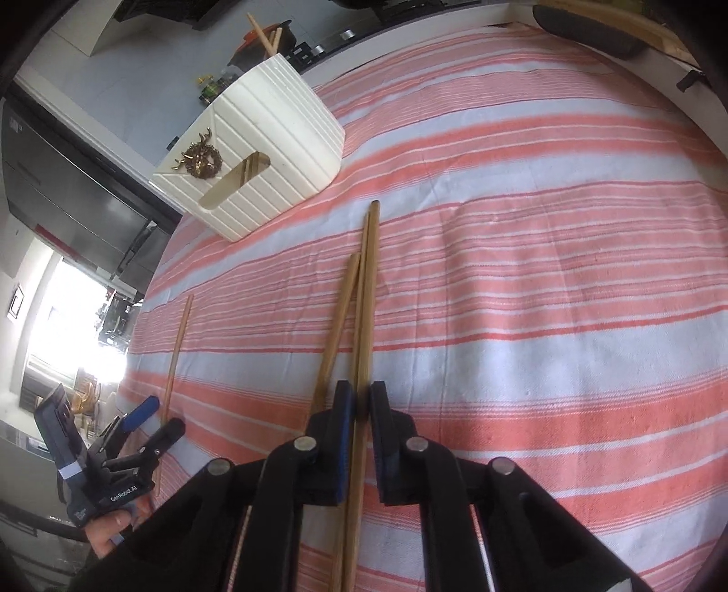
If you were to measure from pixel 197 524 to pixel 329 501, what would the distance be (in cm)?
3.6

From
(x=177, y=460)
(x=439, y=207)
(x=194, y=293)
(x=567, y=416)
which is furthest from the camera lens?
(x=194, y=293)

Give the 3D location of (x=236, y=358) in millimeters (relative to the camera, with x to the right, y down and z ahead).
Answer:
(-92, 32, 194)

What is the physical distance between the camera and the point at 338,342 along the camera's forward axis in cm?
14.9

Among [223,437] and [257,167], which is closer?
[223,437]

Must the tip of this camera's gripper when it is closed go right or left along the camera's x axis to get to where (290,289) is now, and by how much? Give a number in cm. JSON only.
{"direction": "left", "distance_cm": 4.9}

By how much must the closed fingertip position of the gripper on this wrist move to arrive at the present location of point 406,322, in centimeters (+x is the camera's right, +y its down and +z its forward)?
(2.2, -3.3, 0.4)

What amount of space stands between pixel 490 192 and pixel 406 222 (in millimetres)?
54

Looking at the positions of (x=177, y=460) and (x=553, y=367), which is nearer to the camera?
(x=553, y=367)

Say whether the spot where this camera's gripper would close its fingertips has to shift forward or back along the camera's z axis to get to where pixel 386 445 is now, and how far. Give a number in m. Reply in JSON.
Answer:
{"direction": "back", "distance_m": 0.051}

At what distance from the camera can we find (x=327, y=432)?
85 mm

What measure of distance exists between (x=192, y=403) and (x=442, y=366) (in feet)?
0.69

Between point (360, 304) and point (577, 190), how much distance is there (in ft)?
0.46

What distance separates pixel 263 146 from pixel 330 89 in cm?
38.5

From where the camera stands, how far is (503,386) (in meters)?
0.10

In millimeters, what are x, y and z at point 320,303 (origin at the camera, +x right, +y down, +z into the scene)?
(-24, -7, 169)

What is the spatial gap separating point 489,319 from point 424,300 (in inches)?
1.35

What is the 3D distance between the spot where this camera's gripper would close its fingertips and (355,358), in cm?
1.8

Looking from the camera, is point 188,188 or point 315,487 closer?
point 315,487

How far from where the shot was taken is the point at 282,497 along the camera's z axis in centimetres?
5.5

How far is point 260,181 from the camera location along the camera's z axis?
21.2 centimetres

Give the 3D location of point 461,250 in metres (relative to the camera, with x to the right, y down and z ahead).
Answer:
(0.051, -0.032, 0.131)

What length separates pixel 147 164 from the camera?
1.952ft

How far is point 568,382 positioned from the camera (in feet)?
0.27

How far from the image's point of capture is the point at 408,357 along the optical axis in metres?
0.13

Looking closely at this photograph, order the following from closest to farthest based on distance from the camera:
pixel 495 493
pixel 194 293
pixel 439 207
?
pixel 495 493
pixel 439 207
pixel 194 293

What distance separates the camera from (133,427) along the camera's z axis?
0.722ft
